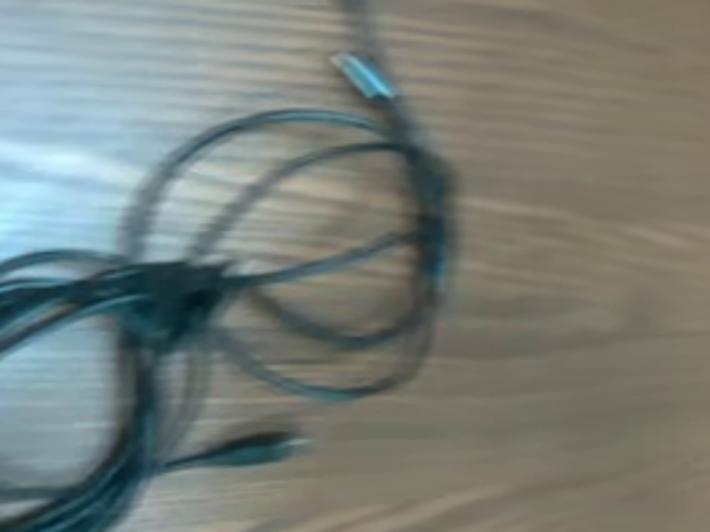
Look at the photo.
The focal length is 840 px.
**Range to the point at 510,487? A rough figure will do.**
19 inches.

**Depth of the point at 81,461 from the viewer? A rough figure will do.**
14 inches.

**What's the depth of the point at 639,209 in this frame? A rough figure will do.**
21 inches.

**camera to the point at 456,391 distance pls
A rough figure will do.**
18 inches.

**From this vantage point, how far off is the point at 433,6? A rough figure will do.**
18 inches.

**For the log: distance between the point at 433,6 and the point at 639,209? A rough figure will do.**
8 inches.

